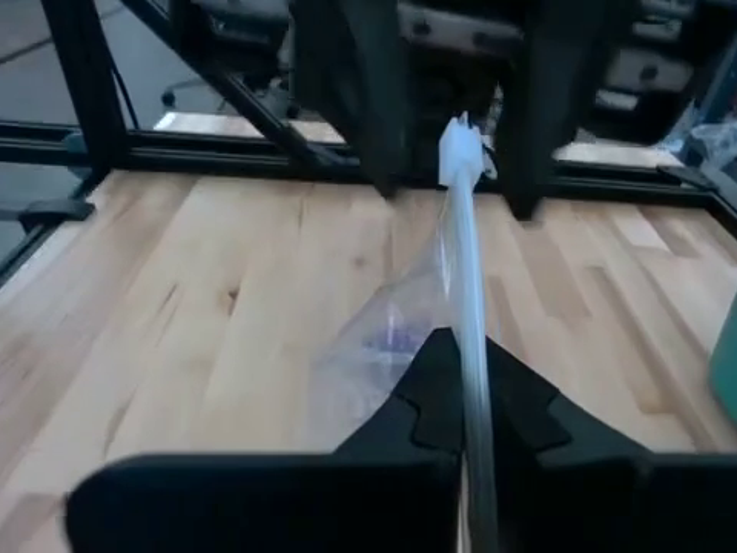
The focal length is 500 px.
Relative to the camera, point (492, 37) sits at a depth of 161mm.
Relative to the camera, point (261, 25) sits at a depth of 173mm.
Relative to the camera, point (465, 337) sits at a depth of 94mm.
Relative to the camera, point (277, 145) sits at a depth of 568mm.
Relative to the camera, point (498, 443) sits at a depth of 71mm.
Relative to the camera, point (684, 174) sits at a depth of 616mm.
